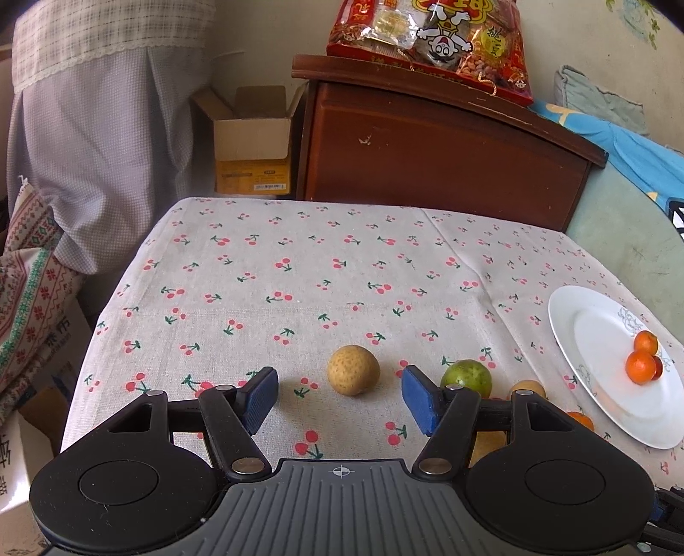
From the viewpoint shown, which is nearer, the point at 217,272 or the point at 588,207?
the point at 217,272

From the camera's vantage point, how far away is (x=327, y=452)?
0.455 feet

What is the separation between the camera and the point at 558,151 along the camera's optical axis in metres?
0.355

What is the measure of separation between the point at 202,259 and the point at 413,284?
0.565 ft

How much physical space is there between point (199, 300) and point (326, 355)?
95 mm

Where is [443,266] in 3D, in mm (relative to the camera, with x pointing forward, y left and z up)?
(284, -92, 27)

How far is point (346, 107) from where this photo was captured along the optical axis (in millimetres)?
318

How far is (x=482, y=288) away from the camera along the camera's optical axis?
10.14 inches

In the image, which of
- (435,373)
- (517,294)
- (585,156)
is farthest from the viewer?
(585,156)

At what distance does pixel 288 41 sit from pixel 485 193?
556 mm

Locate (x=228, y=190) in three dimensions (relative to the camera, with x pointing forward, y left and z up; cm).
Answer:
(49.7, 19.5, 17.8)

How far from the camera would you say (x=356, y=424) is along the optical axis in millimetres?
154

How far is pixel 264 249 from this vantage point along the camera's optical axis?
263 millimetres

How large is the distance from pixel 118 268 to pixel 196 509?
42.3cm

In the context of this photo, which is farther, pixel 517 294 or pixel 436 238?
pixel 436 238

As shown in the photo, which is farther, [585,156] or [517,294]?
[585,156]

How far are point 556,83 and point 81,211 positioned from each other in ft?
3.122

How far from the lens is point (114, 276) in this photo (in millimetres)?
425

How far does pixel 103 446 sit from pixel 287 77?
30.28 inches

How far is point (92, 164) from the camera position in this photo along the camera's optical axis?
0.312 m

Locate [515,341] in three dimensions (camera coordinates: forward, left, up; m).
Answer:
(0.219, -0.133, -0.035)

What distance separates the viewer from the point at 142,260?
0.732 feet

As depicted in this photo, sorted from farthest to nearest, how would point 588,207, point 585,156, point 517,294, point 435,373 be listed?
point 588,207
point 585,156
point 517,294
point 435,373
